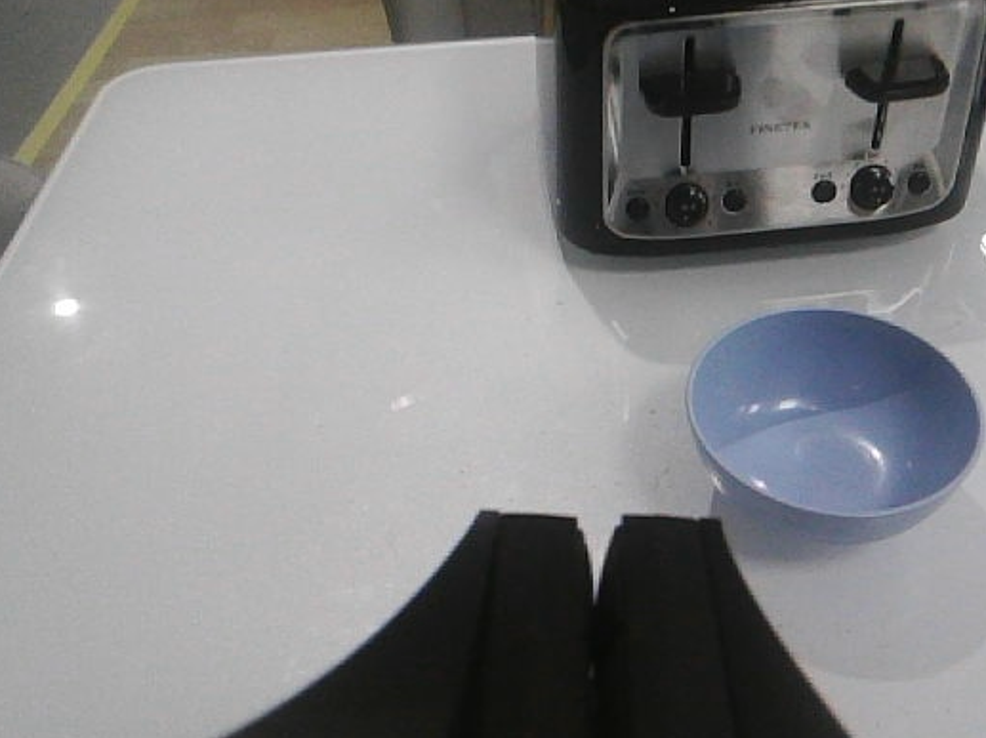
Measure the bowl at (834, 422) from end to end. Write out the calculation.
Physical size ≈ 13.2 cm
Edges: (699, 359), (960, 480)
Size in pixels = √((960 − 699)² + (480 − 359)²) = 288 px
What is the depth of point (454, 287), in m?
0.600
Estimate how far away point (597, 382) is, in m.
0.534
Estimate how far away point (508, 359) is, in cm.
54.9
